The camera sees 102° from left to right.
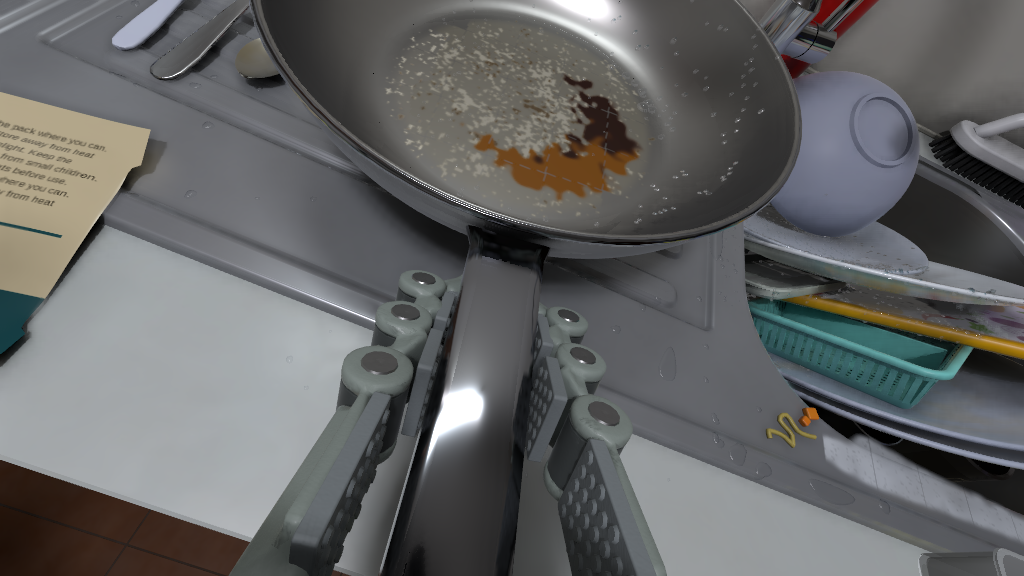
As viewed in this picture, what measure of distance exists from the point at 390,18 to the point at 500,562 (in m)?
0.29

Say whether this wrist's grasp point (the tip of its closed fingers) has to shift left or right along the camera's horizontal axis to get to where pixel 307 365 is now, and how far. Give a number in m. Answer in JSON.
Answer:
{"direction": "left", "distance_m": 0.083}

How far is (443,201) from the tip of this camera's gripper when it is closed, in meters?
0.04

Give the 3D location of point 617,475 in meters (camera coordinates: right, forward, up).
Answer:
(0.021, 0.082, -0.037)

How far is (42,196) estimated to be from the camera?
7.07 inches

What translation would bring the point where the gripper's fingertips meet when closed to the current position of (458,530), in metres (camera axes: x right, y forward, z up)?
(-0.004, -0.056, -0.044)

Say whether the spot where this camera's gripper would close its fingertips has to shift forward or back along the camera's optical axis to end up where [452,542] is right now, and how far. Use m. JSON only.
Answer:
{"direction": "back", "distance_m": 0.058}

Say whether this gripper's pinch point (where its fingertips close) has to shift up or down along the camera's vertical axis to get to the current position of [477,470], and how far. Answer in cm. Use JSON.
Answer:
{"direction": "down", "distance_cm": 3.4}

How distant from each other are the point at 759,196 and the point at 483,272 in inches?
5.10

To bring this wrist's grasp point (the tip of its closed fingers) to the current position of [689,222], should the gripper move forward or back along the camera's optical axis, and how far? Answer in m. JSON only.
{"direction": "forward", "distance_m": 0.058}

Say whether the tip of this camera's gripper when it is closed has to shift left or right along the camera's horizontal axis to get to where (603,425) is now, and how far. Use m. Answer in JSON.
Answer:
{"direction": "right", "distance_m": 0.029}

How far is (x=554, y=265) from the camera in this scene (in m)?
0.25

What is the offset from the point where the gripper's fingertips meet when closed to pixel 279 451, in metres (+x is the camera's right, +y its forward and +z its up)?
(-0.085, 0.018, -0.055)

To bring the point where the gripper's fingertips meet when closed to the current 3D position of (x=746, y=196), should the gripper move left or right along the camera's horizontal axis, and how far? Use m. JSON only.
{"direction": "right", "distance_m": 0.120}

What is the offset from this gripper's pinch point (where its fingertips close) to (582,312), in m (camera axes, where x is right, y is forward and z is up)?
(0.050, 0.092, -0.004)

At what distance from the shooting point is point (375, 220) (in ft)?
0.75

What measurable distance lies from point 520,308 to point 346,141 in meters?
0.08

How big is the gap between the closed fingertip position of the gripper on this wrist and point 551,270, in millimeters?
107

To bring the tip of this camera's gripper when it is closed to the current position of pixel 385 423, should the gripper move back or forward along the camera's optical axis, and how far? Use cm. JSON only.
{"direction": "back", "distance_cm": 6.8}

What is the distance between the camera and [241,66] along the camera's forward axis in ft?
0.81
